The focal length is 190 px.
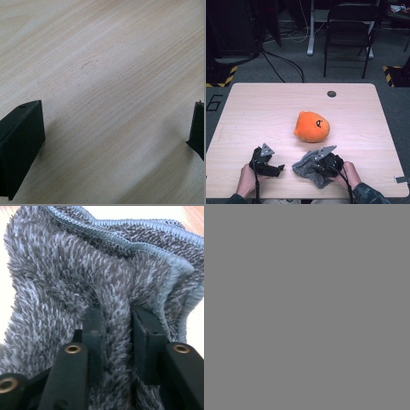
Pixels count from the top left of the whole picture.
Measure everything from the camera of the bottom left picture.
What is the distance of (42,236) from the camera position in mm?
109

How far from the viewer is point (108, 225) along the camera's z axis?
117mm

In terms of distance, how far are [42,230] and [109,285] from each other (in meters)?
0.06

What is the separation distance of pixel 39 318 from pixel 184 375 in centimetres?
7.5

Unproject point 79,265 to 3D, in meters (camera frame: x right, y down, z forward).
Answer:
(-0.012, -0.023, 0.102)

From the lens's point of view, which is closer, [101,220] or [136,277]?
[136,277]

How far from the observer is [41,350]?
3.76 inches

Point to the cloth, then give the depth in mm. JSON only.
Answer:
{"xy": [61, 274], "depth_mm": 106}

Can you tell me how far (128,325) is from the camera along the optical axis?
9.2cm

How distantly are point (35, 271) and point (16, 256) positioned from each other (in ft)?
0.05

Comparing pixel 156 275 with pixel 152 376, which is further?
pixel 156 275

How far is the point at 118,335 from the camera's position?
0.294 ft

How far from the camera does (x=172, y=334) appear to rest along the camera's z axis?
0.09m

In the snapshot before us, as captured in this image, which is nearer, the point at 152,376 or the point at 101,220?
the point at 152,376

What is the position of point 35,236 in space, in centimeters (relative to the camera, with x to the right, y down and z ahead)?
(-3.9, -4.3, 10.9)

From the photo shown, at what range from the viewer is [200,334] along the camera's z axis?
11.5 cm

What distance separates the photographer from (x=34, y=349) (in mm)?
95
